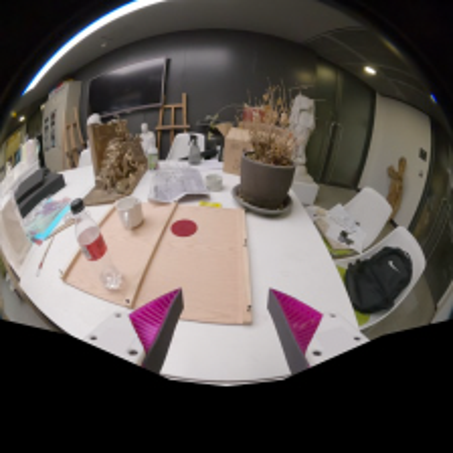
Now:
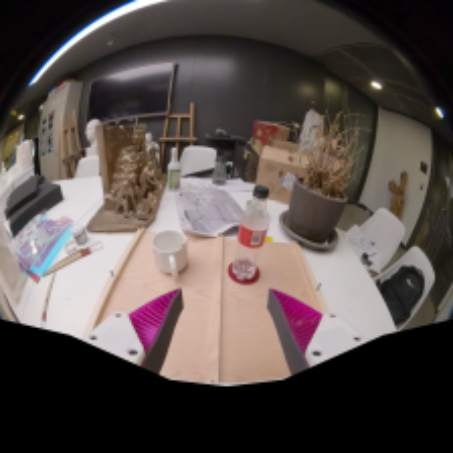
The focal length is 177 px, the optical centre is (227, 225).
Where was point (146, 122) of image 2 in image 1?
[142, 113]
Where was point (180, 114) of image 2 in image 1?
[174, 104]
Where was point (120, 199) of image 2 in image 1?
[105, 179]
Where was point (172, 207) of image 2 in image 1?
[148, 183]
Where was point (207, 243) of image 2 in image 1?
[163, 208]
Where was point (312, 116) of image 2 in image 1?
[300, 100]
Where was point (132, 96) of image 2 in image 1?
[128, 90]
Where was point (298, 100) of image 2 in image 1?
[289, 85]
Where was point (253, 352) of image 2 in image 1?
[167, 286]
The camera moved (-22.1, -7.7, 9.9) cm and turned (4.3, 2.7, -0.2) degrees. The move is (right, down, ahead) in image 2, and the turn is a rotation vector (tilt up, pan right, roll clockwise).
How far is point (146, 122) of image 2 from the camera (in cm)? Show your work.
Match in image 1: (142, 113)
Lens distortion: too large to triangulate
Estimated depth ≈ 196.9 cm
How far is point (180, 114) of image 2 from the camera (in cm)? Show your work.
Match in image 1: (174, 104)
Lens distortion: too large to triangulate
Estimated depth ≈ 198.7 cm
